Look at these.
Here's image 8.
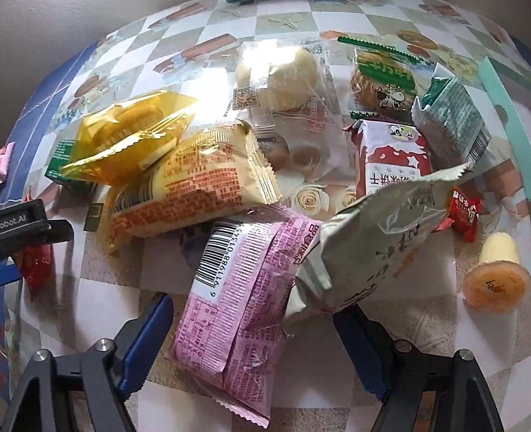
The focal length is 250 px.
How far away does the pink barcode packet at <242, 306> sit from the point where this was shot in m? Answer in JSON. {"estimate_m": 0.093}
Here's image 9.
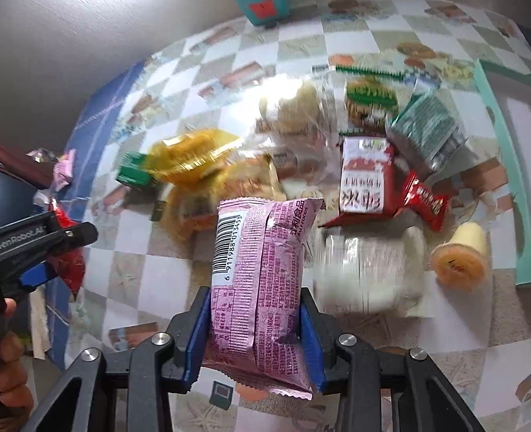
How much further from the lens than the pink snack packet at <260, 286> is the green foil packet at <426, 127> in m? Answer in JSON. {"estimate_m": 0.051}
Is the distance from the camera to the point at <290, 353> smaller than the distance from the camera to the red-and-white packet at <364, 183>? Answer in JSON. {"estimate": true}
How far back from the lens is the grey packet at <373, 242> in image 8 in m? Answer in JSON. {"estimate_m": 0.066}
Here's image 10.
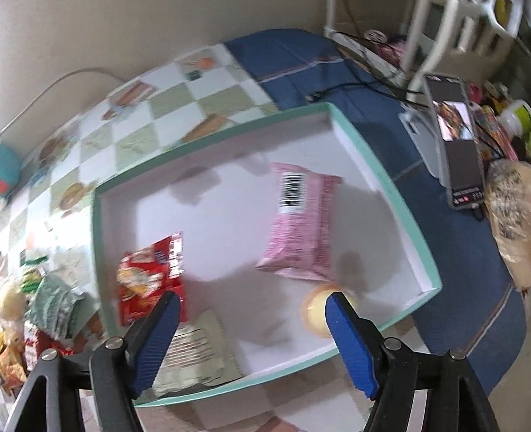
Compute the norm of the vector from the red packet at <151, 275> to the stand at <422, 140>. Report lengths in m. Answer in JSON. {"estimate_m": 0.352}
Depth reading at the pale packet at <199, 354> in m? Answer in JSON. {"estimate_m": 0.171}
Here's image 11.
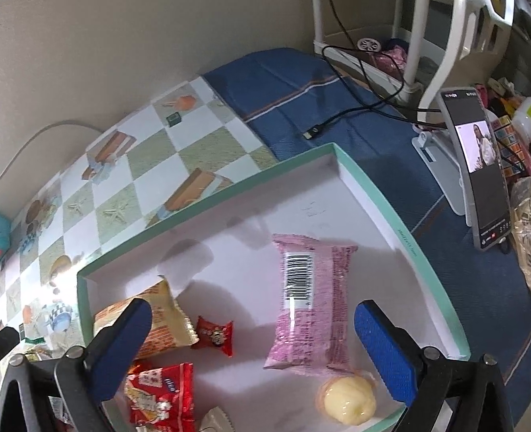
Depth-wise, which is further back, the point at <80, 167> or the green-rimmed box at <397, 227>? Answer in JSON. {"estimate": "point at <80, 167>"}
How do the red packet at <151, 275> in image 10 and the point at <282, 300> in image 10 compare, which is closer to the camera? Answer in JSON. {"estimate": "red packet at <151, 275> in image 10"}
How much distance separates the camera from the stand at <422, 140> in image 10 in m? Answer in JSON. {"estimate_m": 0.271}
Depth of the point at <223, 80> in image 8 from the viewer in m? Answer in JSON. {"estimate_m": 0.189}
